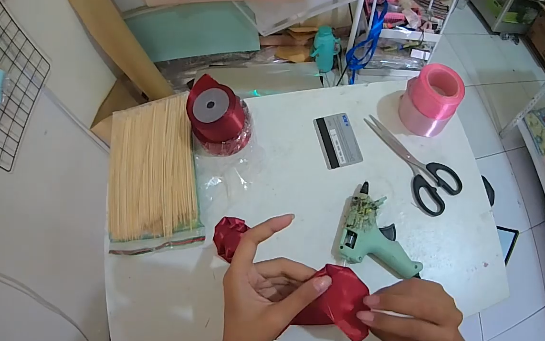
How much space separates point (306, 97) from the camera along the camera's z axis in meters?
0.451

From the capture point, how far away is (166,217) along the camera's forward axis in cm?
38.1

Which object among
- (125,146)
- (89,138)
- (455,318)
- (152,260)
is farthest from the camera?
(89,138)

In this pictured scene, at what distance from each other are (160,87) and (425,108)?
1.014 meters

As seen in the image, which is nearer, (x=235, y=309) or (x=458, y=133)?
(x=235, y=309)

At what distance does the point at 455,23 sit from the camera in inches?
53.45

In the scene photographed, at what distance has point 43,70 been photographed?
62.0 centimetres

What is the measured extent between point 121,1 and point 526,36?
223.7cm

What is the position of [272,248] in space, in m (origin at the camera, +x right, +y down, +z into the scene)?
(-0.001, 0.102, 0.375)

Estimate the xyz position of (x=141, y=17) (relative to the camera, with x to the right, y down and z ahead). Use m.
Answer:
(-0.521, -0.575, 0.946)

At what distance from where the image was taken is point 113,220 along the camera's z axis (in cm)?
38.4

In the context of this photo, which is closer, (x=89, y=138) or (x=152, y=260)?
(x=152, y=260)

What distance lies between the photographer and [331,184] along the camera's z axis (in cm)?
40.1

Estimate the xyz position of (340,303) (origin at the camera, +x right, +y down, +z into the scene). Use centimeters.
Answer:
(5.2, 10.7, 21.4)

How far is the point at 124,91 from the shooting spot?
1.079 m

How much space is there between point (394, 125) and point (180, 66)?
116.6cm

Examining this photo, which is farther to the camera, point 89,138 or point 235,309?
point 89,138

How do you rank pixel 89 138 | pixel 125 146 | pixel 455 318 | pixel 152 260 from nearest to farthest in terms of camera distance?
1. pixel 455 318
2. pixel 152 260
3. pixel 125 146
4. pixel 89 138

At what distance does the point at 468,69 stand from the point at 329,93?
50.90 inches

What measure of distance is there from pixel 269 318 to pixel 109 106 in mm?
1051

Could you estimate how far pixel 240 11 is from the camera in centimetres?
92.3

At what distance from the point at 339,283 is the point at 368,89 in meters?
0.335

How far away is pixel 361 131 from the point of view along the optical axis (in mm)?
421
